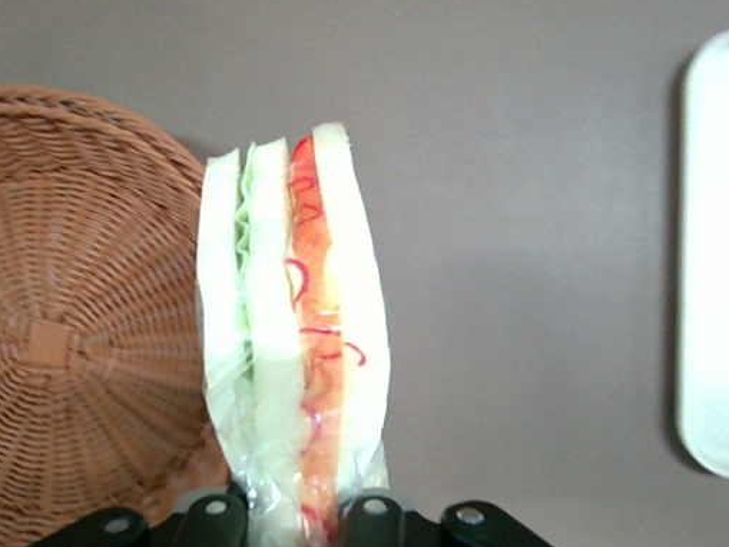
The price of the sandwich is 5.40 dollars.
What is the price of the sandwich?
The sandwich costs 5.40 dollars.
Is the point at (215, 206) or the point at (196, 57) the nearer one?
point at (215, 206)
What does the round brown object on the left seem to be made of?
It seems to be made of woven wicker.
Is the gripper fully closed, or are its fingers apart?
Fingers apart
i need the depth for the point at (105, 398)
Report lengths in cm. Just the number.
33.0
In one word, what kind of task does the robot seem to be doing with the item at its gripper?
Moving
